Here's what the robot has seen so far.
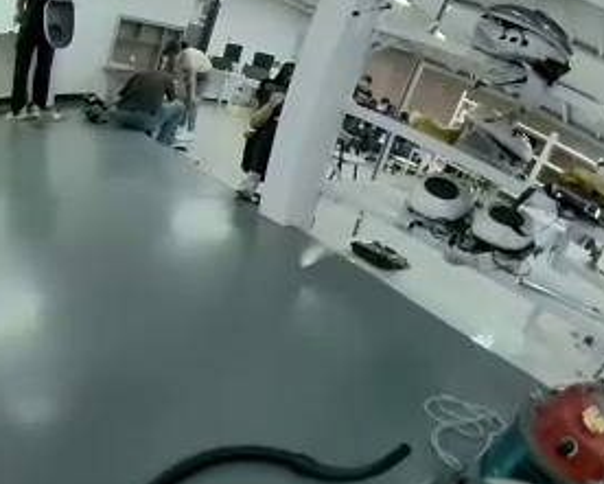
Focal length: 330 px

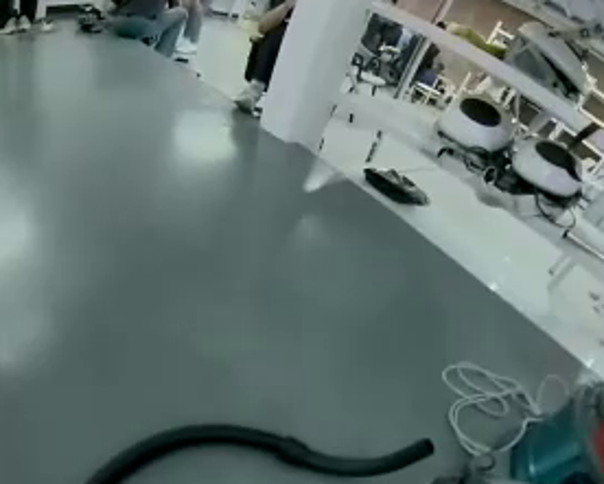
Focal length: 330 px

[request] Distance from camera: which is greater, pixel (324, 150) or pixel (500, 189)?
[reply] Pixel (324, 150)
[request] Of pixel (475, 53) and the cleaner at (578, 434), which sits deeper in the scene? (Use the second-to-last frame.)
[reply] Pixel (475, 53)
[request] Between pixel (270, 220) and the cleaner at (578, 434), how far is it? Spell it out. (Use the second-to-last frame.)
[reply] One hundred eighty-five centimetres
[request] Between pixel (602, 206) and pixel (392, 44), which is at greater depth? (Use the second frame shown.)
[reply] Pixel (392, 44)
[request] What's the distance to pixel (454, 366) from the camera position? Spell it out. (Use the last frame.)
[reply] Eighty-two centimetres
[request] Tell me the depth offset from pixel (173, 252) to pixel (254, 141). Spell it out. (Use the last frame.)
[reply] Sixty-seven centimetres
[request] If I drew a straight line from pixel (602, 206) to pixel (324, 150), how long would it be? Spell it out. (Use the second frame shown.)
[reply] One hundred ninety-four centimetres
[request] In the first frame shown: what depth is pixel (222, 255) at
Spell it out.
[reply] One hundred sixty centimetres
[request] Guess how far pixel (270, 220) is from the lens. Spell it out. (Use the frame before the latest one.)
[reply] Two hundred five centimetres
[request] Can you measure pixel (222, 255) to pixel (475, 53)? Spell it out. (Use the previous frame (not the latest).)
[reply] One hundred thirty-nine centimetres
